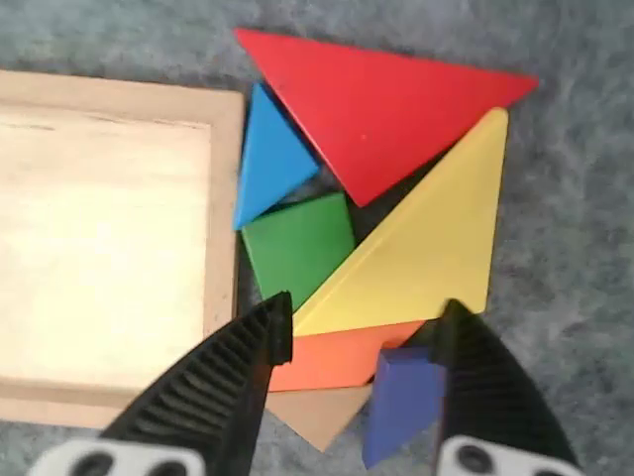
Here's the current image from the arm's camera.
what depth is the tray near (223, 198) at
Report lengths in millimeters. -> around 149 mm
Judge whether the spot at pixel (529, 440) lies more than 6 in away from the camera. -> no
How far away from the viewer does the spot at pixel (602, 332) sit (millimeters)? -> around 161 mm
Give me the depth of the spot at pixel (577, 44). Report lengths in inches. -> around 5.7 in
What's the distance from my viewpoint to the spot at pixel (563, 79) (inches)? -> around 5.7 in
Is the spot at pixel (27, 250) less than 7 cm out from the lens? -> no
